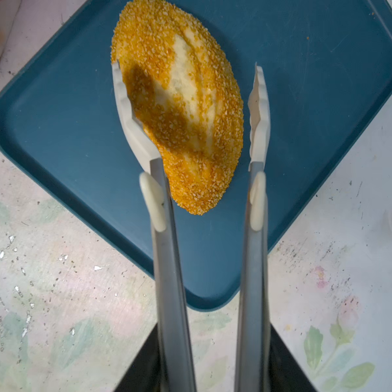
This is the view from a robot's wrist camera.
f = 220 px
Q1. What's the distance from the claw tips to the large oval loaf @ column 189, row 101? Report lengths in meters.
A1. about 0.139 m

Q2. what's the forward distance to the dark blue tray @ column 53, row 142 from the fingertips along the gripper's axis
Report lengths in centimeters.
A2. about 14.1 cm

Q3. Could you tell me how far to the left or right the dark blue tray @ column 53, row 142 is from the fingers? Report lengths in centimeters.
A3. left 13.8 cm

